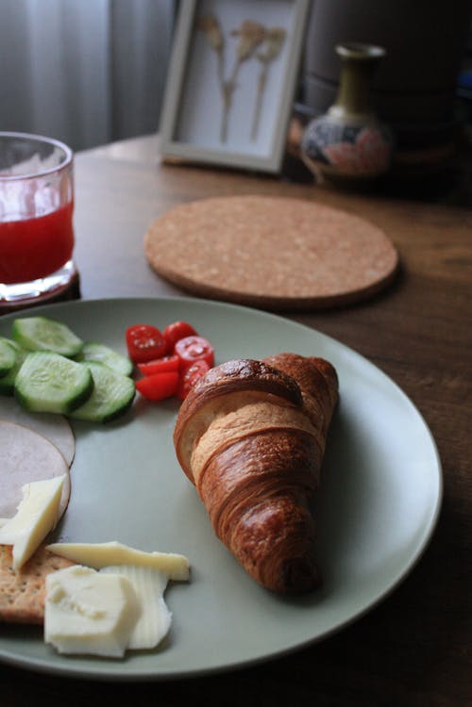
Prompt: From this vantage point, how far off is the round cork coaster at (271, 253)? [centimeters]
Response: 82.6 cm

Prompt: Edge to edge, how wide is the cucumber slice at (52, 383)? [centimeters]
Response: 4.2 cm

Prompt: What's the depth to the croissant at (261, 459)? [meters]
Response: 0.539 m

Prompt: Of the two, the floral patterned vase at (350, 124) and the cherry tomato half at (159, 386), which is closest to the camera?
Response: The cherry tomato half

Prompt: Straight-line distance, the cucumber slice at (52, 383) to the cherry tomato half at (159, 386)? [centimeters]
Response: 6.1 cm

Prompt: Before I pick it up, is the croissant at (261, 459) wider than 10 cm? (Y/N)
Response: N

